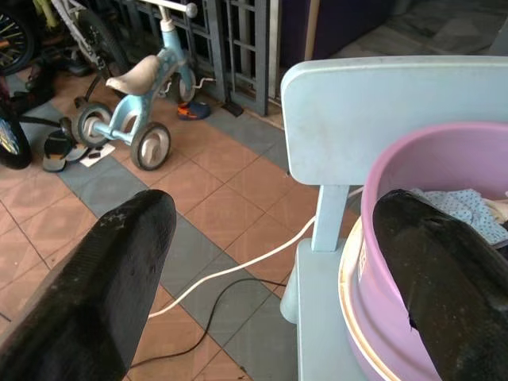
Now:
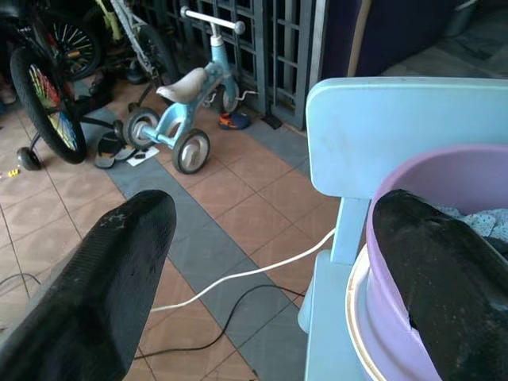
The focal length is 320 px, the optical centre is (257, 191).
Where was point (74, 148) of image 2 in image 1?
[15, 151]
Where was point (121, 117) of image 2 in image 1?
[67, 114]
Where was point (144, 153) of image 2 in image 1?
[98, 152]
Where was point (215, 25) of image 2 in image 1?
[164, 8]
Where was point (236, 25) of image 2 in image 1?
[188, 8]
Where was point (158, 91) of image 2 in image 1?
[108, 83]
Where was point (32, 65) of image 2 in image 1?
out of view
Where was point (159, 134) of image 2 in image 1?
[113, 130]
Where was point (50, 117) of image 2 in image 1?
out of view
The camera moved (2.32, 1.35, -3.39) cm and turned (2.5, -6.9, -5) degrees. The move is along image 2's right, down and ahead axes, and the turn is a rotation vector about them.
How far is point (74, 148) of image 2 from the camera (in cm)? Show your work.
In image 1: (15, 151)
Lens distortion: small
Corrected for the turn = (15, 151) rotated by (-2.5, 6.9, 5) degrees = (75, 150)
Parallax in y = 150 − 148 = 2 px, too small to triangulate
Depth by eye ≈ 124.6 cm
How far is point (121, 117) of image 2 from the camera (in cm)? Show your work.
In image 1: (67, 114)
Lens distortion: small
Corrected for the turn = (67, 114) rotated by (-2.5, 6.9, 5) degrees = (124, 119)
Parallax in x = 124 − 121 = 3 px, too small to triangulate
Depth by eye ≈ 145.1 cm
